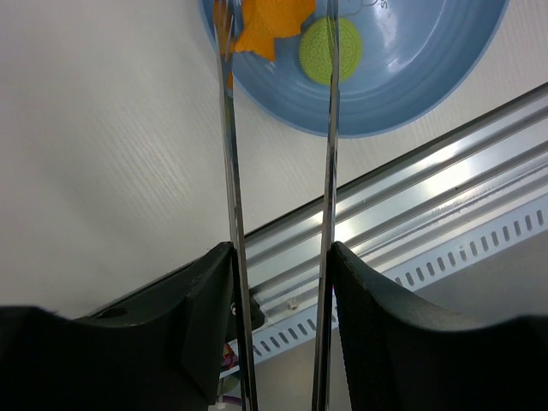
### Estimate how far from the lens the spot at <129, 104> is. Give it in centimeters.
24.8 cm.

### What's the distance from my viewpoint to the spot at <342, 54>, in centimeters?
23.1 cm.

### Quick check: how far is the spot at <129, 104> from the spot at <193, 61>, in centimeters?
5.9 cm.

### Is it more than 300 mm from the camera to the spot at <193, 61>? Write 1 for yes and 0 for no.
0

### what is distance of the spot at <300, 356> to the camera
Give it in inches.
14.4 in.

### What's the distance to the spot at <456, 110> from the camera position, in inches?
10.5 in.

